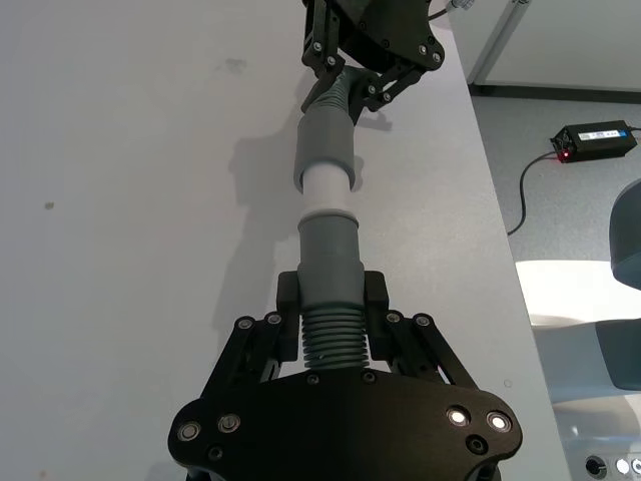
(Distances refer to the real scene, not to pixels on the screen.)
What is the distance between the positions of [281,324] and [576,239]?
52.87 inches

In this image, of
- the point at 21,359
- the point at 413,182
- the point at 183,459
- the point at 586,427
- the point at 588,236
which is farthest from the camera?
the point at 588,236

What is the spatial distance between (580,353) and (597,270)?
0.398 meters

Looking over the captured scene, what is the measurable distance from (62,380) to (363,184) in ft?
0.750

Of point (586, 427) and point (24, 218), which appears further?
point (586, 427)

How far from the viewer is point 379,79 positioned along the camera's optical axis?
0.234 m

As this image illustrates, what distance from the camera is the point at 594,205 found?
128.1 cm

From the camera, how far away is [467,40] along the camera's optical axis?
1.276m

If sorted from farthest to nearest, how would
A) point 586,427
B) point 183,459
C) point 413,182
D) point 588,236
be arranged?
point 588,236, point 586,427, point 413,182, point 183,459

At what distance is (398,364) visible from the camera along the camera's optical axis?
147 mm

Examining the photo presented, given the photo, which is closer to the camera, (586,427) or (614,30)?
(586,427)

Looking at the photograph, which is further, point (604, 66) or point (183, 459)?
point (604, 66)

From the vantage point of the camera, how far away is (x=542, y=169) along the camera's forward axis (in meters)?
1.330

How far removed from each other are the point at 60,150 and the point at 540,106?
1.613 m

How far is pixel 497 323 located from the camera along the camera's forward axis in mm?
259

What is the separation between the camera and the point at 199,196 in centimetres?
28.4

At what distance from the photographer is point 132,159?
0.963 feet

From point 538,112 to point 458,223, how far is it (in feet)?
4.720

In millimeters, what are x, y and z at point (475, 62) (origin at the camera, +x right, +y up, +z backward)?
(542, 623, -1360)

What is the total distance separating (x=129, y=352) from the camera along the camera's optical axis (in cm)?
23.6

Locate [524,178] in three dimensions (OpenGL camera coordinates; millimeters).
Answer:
(683, 210, -1307)

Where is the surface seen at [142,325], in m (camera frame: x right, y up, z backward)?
(-0.110, -0.052, -0.244)

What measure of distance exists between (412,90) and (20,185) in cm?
31.1
